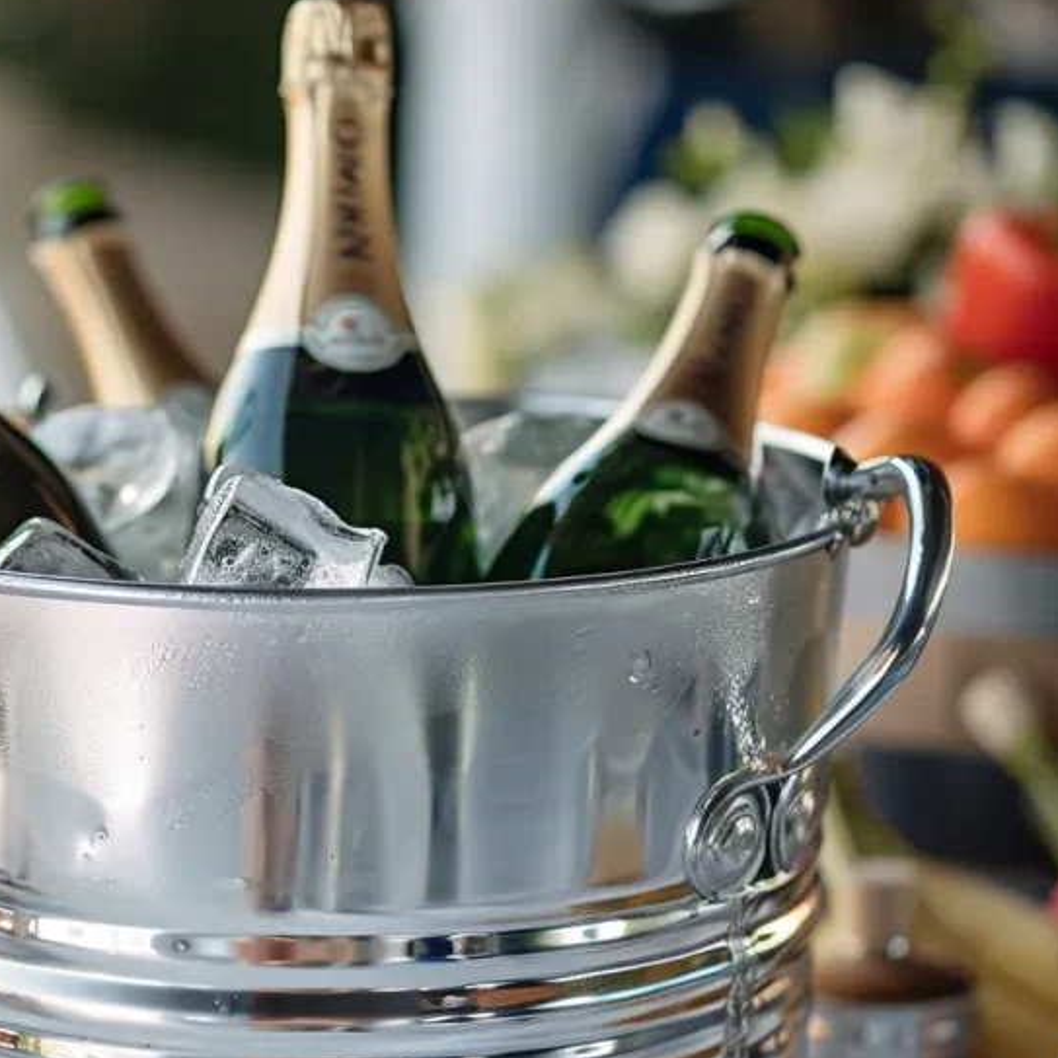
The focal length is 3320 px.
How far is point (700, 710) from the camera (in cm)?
85.3
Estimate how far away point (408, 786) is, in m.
0.83
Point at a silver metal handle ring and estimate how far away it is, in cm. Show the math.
Position in the image: (893, 659)
Opposite edges: (717, 899), (940, 472)
Apparent size = √((940 - 717)² + (899 - 472)²) = 482 px
Actual size ≈ 12.6 cm
Depth = focal length × actual size / apparent size = 3320 × 12.6 / 482 = 86.8 cm
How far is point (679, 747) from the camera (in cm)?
85.3
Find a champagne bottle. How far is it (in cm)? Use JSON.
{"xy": [343, 314], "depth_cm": 101.8}
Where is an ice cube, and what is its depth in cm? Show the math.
Position in the image: (273, 538)
Opposite edges: (197, 525), (380, 556)
Apparent size = √((380 - 197)² + (556 - 525)²) = 186 px
Actual size ≈ 4.9 cm
Depth = focal length × actual size / apparent size = 3320 × 4.9 / 186 = 87.5 cm
